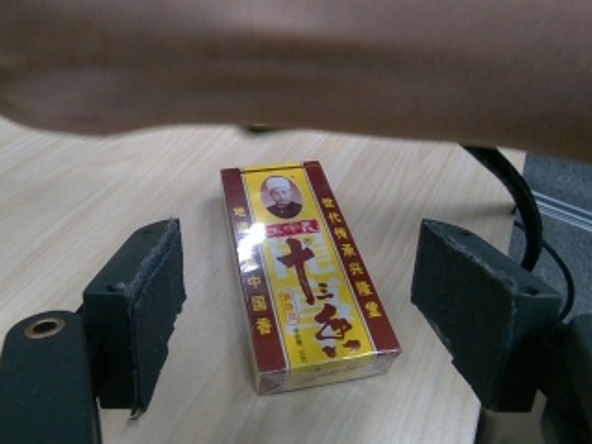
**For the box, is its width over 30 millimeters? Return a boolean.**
true

